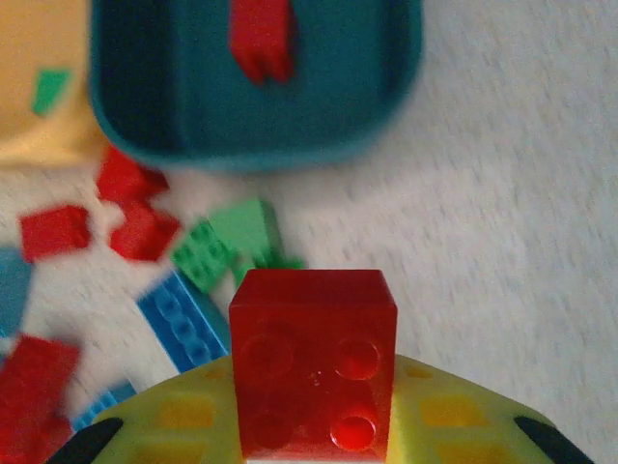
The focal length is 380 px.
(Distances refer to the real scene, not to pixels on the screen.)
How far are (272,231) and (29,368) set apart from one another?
0.551ft

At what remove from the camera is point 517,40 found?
0.721ft

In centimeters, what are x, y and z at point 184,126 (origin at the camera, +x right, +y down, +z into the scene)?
(-8.2, -7.1, 24.5)

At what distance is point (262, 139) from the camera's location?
0.780ft

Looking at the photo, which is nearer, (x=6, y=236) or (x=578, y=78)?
(x=578, y=78)

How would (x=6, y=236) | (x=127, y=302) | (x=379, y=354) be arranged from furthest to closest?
1. (x=6, y=236)
2. (x=127, y=302)
3. (x=379, y=354)

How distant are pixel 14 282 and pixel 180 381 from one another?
240 mm

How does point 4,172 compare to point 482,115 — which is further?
point 4,172

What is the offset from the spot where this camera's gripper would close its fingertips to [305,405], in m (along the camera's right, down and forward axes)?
(-0.002, -0.003, -0.023)

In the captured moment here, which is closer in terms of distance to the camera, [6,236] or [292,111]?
[292,111]

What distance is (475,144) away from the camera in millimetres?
219

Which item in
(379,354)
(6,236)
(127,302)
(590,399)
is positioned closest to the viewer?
(379,354)

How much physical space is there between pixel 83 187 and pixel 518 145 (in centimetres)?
28.0

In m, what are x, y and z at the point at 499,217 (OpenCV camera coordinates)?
(0.107, -0.010, 0.213)

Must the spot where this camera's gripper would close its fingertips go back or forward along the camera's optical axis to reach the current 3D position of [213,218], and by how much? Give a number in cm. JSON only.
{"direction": "forward", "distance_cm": 11.5}

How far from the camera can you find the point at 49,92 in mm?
248

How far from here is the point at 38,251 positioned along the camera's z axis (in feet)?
0.799

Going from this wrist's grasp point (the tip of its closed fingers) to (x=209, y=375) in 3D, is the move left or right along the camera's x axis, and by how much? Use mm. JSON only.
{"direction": "left", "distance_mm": 23}

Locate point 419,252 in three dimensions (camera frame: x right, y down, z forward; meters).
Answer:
(0.063, 0.010, 0.219)

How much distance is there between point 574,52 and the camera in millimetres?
214

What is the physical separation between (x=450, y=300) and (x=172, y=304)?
159mm

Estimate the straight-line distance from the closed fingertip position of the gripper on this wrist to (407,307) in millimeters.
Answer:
135

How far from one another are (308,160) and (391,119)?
4.0 cm

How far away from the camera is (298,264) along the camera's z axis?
0.723 feet

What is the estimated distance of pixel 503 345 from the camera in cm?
20.7

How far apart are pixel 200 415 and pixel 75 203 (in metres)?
0.245

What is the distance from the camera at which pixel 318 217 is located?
0.230m
